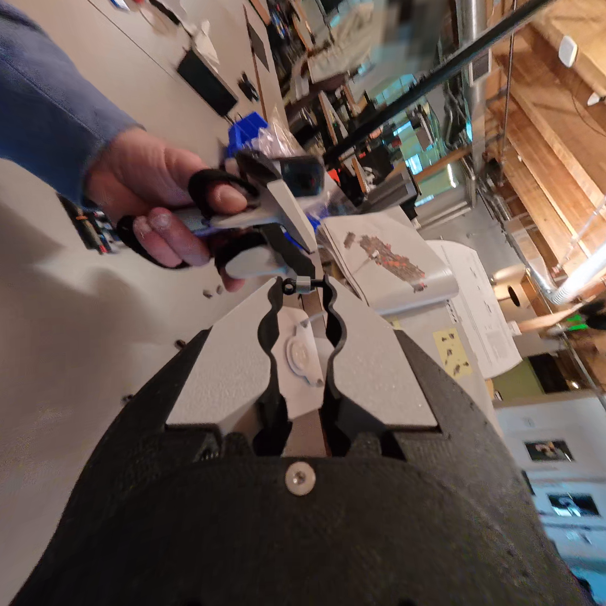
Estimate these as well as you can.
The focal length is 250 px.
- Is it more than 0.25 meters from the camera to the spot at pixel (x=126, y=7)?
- Yes.
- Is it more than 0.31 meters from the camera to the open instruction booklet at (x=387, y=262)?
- Yes.
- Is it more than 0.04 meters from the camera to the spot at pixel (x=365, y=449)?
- Yes.
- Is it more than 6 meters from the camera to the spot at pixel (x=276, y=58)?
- No.
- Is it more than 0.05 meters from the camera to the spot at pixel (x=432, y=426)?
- Yes.
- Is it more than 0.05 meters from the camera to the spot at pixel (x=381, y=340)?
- Yes.
